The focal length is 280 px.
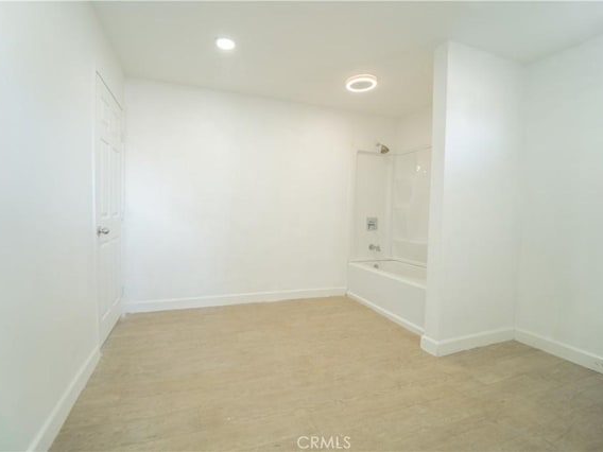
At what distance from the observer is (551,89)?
240cm

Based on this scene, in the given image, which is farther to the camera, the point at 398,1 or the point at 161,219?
the point at 161,219

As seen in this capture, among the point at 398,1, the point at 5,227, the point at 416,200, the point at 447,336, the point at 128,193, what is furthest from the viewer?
the point at 416,200

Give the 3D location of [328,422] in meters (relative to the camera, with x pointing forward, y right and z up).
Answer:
(1.50, 0.14, -1.04)

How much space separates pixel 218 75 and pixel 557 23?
8.89 ft

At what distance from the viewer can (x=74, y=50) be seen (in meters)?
1.56

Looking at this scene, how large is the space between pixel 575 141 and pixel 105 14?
11.7ft

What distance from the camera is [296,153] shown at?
3.52 meters

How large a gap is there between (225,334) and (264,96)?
8.66 feet

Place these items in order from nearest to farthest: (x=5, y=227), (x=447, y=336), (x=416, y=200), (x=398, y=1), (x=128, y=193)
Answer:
(x=5, y=227) → (x=398, y=1) → (x=447, y=336) → (x=128, y=193) → (x=416, y=200)

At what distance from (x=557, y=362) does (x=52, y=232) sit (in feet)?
11.4

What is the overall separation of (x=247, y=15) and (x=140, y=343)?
2626 millimetres

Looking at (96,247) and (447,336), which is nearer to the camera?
(96,247)

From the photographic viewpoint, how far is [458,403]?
1.70 m

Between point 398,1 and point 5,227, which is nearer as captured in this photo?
point 5,227

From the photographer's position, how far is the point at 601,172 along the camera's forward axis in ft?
6.96

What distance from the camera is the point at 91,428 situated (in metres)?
1.38

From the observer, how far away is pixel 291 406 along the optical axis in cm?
161

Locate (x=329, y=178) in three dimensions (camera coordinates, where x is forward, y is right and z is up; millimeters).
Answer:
(3703, 358, 620)

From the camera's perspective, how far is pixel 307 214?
3.61m

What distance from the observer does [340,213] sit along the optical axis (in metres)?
3.77

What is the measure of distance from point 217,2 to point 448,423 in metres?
2.84

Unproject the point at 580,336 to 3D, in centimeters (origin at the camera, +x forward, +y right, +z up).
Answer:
(222, 211, -84)
